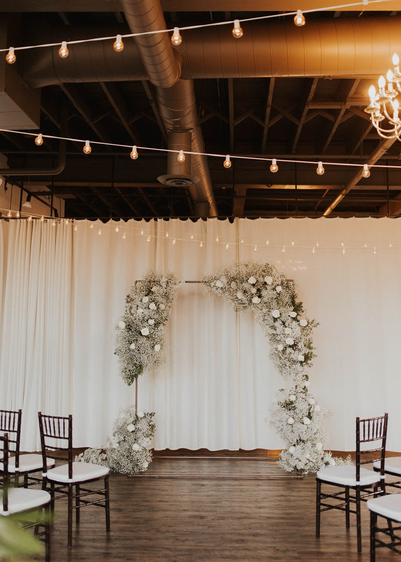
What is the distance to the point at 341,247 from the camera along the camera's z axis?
7242 millimetres

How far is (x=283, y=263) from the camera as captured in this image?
7.22 metres

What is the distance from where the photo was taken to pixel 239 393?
698 cm

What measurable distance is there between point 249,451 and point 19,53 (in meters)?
5.81

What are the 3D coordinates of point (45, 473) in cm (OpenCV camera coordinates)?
(-134, 167, 411)

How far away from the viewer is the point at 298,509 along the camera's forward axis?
15.5ft

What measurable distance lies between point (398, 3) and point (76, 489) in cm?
483

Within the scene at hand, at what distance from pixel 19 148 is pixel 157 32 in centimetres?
438

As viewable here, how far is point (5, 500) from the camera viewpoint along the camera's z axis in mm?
3166

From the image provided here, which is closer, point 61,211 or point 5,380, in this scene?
point 5,380

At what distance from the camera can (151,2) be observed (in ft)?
10.2

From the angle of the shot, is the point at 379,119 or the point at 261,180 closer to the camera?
the point at 379,119

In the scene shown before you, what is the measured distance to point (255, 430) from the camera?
6.91 m

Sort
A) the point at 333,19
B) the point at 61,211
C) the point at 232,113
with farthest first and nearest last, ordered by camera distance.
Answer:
the point at 61,211 > the point at 232,113 > the point at 333,19

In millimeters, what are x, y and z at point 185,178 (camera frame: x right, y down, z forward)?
(-169, -1128, 5234)

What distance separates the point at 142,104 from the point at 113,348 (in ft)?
11.5

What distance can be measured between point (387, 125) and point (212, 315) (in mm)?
3625

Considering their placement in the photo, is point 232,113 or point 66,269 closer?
point 232,113

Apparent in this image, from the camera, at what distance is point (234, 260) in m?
7.27

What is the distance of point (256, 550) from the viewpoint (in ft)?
12.4

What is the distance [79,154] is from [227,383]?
410 cm

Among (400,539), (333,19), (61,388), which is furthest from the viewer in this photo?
(61,388)

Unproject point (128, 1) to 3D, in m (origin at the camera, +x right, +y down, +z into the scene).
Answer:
(-0.46, -1.79, 3.05)
